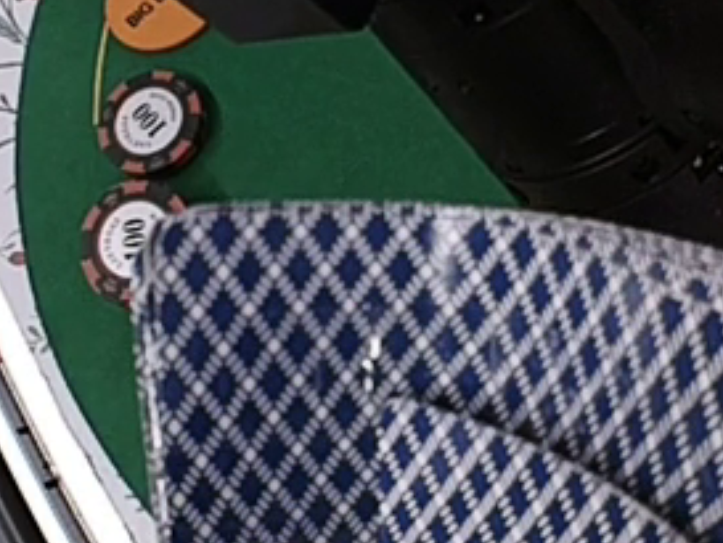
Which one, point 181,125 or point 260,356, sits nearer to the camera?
point 260,356

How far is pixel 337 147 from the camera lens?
12.29 inches

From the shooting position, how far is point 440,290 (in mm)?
68

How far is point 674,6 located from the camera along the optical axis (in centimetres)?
11.0

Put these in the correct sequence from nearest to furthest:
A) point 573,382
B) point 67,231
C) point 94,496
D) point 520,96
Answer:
point 573,382, point 520,96, point 94,496, point 67,231

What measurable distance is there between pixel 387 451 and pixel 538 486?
1.3 cm

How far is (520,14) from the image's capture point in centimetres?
13.8

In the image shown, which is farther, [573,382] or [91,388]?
[91,388]

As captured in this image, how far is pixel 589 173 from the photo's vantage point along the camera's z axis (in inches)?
6.40

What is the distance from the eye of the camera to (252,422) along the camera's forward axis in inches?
2.79

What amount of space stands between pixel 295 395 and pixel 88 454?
252 millimetres

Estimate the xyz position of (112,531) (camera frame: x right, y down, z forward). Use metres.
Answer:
(-0.086, 0.089, 0.295)

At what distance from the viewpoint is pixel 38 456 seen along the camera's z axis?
12.31 inches

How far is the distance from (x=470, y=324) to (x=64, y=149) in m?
0.29

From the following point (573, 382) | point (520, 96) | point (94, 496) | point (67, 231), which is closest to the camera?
point (573, 382)

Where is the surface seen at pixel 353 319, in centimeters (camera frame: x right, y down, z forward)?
(-0.1, 0.4, 7.0)

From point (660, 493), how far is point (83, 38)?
1.075 ft

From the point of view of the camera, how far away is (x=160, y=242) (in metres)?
0.07

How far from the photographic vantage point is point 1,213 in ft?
1.08

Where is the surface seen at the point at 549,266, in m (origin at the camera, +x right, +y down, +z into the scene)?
(0.013, 0.000, 0.064)
